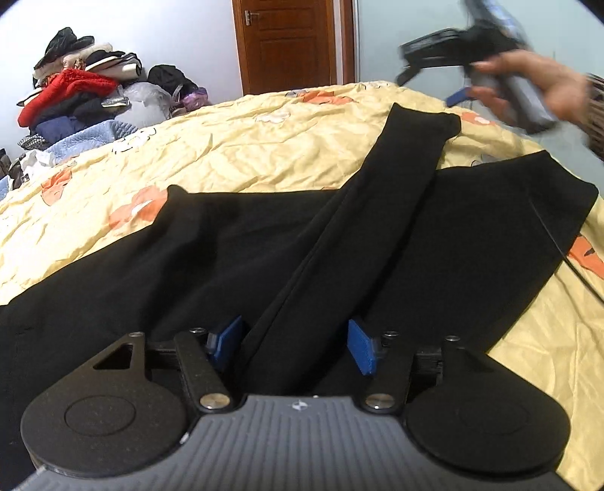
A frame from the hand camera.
Q: Is pixel (338, 218) less than 84 mm out from the lens?
A: No.
Q: How far away does pixel (212, 253) sit from the point where this was shot (mm)?
A: 197 mm.
Q: Say the depth of pixel (256, 341). Measure in mm.
A: 142 mm.
Q: Estimate the camera's range to pixel (412, 237). Measure in mm.
A: 192 mm.
